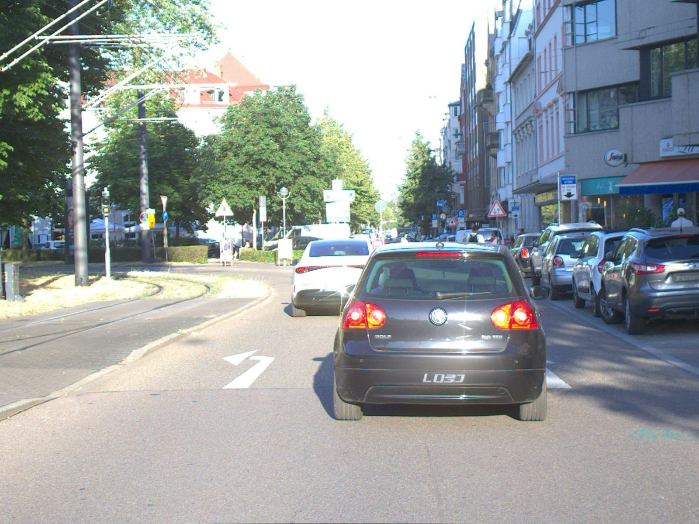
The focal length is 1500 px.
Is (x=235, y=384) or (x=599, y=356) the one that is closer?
(x=235, y=384)

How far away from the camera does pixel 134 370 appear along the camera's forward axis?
1756 centimetres

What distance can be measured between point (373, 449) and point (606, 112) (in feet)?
192

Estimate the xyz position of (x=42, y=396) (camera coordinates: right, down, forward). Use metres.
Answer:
(-3.06, 1.33, 14.89)

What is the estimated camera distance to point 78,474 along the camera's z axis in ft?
32.5

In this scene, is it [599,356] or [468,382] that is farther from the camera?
[599,356]

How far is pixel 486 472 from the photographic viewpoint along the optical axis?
9823 mm

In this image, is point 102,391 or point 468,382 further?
point 102,391

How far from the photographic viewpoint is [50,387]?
15.7 m

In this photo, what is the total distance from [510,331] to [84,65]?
107 ft

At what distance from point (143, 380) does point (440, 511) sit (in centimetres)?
821

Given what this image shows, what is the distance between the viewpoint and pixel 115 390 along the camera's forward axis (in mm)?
15322

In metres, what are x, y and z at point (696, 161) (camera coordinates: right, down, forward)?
(11.26, -3.23, 48.67)

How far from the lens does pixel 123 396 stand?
14.7 meters

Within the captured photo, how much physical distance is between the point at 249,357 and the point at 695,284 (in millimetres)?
6968

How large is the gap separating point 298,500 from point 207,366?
907 centimetres

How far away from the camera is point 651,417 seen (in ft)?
41.9

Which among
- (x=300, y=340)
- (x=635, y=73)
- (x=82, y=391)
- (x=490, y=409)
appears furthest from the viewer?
(x=635, y=73)

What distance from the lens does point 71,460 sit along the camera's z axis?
34.2ft

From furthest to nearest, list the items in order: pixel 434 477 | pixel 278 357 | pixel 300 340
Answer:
pixel 300 340, pixel 278 357, pixel 434 477

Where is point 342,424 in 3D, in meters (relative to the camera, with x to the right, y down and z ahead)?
(-0.05, 1.27, 11.79)

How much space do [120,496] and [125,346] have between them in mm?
11486

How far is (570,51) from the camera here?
7516cm
